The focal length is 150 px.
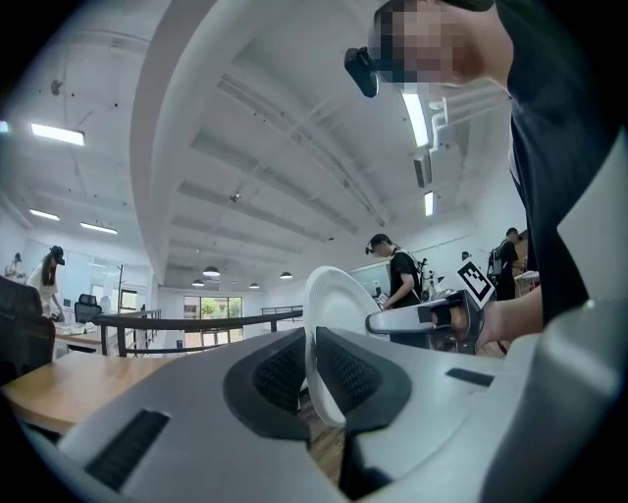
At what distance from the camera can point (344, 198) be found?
4.010 meters

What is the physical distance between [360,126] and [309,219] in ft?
10.960

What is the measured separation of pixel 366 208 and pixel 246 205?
3363 millimetres

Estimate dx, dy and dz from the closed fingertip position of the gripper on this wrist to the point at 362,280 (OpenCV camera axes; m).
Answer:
(2.372, 1.252, 6.727)

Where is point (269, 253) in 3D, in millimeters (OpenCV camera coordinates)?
(-2035, 39, 6849)

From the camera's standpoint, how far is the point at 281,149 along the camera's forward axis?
237.0 centimetres

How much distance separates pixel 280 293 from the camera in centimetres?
759.9

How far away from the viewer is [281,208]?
4.238 metres

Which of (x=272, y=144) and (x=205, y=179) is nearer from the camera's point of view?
(x=272, y=144)

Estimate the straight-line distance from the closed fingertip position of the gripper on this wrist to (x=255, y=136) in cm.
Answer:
294.2

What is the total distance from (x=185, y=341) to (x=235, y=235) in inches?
250.02

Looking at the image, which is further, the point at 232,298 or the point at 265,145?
the point at 232,298

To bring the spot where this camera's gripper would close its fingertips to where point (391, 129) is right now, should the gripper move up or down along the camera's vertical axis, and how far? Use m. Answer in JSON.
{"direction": "up", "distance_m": 2.123}

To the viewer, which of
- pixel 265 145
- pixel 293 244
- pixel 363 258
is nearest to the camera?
pixel 265 145

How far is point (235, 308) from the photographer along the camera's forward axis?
691.0cm

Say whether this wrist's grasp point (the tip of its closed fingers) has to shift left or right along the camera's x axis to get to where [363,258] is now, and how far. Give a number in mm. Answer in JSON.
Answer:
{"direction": "right", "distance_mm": 2065}

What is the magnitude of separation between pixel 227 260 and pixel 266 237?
2.540 meters

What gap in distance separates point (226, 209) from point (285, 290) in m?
4.996

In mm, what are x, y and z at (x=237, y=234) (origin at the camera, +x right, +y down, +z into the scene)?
(-2701, -683, 5043)

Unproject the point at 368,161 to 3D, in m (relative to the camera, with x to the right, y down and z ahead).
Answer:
(1.130, -1.856, 2.637)

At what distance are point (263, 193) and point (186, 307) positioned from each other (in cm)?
680.3

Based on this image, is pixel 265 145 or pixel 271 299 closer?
pixel 265 145

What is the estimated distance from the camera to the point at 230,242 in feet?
17.395

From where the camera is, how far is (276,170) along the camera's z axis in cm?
283.9

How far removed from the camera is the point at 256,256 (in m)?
6.710

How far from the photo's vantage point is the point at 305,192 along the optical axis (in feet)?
11.881

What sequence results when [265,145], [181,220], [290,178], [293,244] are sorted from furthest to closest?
[293,244] > [181,220] > [290,178] > [265,145]
